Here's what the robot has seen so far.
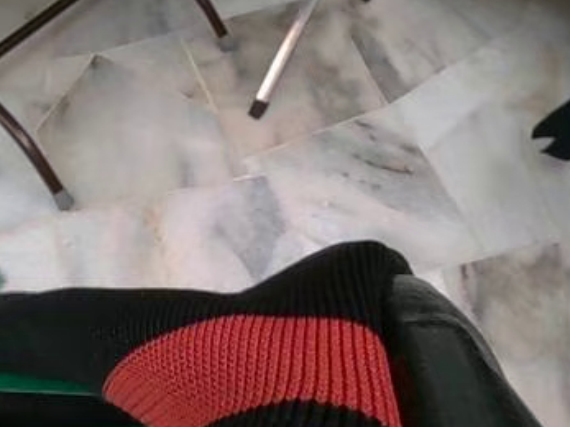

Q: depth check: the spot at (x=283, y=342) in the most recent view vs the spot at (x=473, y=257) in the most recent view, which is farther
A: the spot at (x=473, y=257) in the most recent view
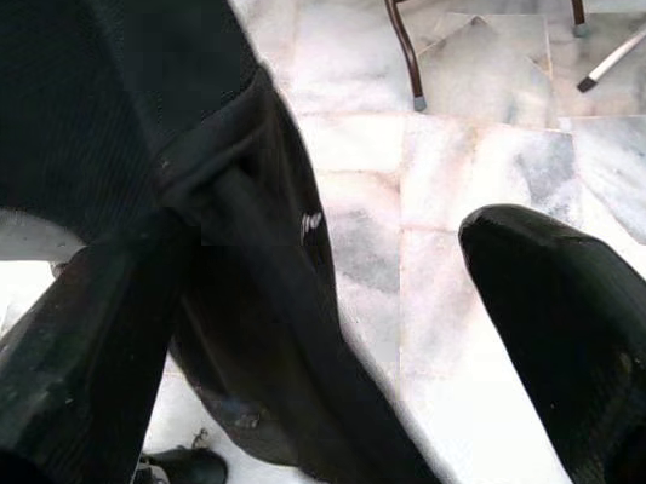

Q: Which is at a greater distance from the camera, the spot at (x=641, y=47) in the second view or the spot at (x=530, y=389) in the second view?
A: the spot at (x=641, y=47) in the second view
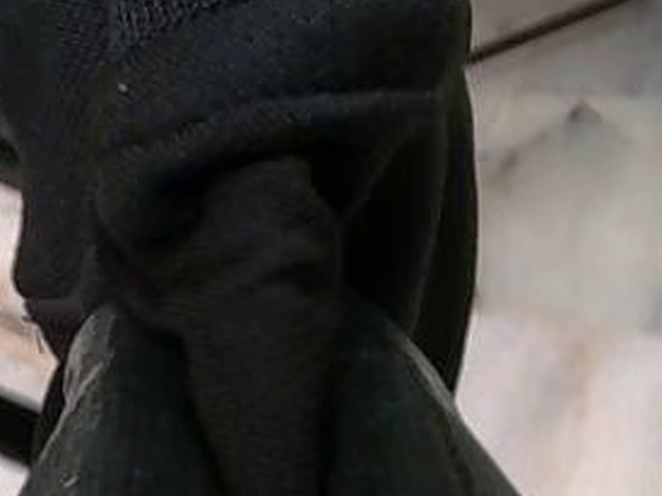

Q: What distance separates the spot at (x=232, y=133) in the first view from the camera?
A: 108.1 centimetres
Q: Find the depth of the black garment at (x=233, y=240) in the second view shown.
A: 9.3 centimetres
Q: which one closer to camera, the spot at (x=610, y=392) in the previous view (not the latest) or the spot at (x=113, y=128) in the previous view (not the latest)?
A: the spot at (x=610, y=392) in the previous view (not the latest)
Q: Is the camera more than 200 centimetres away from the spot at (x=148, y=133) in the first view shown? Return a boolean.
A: false
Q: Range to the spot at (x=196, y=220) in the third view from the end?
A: 98.3 centimetres
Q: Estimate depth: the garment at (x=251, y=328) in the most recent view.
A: 6.6 centimetres
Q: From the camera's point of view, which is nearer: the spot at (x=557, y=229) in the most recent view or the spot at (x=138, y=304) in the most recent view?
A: the spot at (x=138, y=304) in the most recent view
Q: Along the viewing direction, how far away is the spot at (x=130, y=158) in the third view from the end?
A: 101.5 centimetres
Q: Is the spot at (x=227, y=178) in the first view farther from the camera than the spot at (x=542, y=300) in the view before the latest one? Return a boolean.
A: true
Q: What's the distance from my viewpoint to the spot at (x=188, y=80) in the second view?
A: 9.6 centimetres
